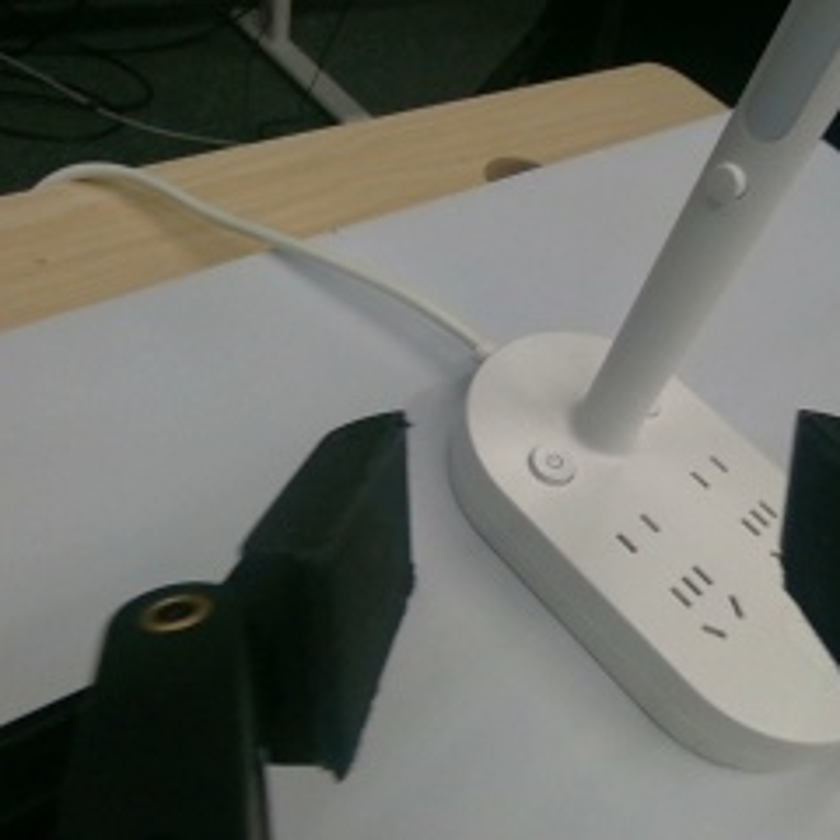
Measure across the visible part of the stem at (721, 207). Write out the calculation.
Physical span ≈ 2.2 cm
Endpoints: (694, 191), (762, 233)
Span in pixels = √((762 − 694)² + (233 − 191)²) = 80 px
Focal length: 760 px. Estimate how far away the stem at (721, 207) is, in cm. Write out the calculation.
Depth = focal length × physical span / span in pixels = 760 × 2.2 / 80 = 20.9 cm
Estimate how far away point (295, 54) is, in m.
1.740
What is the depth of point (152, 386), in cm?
27.3
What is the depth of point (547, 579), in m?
0.253
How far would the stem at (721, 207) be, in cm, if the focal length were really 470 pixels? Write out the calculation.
Depth = focal length × physical span / span in pixels = 470 × 2.2 / 80 = 12.9 cm
